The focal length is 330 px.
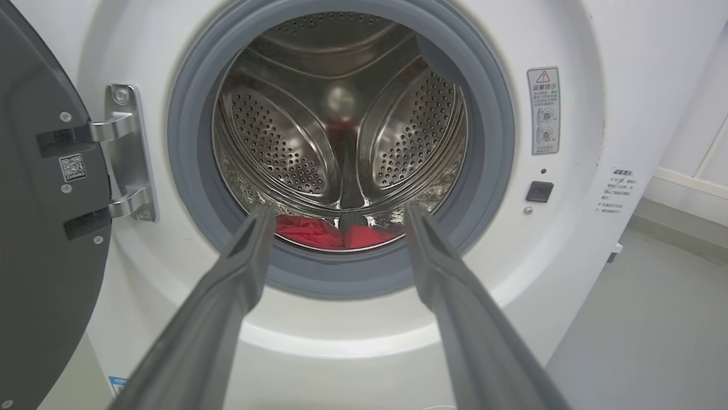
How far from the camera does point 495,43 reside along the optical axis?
0.280m

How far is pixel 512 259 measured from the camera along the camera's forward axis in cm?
39.0

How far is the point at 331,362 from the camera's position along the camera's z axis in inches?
17.17

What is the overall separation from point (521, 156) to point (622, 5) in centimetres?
14.2

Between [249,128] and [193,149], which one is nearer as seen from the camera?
[193,149]

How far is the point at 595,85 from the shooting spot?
286 millimetres

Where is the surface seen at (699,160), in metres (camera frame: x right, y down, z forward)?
(1.448, -0.192, 1.415)

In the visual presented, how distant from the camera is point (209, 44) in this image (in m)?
0.268

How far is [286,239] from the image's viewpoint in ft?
1.553

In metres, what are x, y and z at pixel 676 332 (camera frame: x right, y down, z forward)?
(0.813, 0.333, 0.864)

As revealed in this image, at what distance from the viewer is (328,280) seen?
15.88 inches

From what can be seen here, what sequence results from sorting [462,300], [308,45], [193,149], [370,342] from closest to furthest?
[462,300]
[193,149]
[370,342]
[308,45]

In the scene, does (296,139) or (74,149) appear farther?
(296,139)

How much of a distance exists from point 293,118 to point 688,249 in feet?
5.110

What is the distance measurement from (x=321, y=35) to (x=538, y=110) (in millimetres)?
429

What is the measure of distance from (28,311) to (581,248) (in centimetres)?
52.4

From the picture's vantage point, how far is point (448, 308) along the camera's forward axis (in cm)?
7.4

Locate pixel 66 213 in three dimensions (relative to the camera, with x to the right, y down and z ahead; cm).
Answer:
(-24.7, 0.7, 25.2)

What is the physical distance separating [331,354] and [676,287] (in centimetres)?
118.6

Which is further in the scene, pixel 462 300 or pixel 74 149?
pixel 74 149

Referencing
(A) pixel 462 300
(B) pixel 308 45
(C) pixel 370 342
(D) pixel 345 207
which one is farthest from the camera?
(D) pixel 345 207

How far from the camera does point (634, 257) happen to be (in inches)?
45.92

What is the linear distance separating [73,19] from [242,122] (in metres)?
0.448
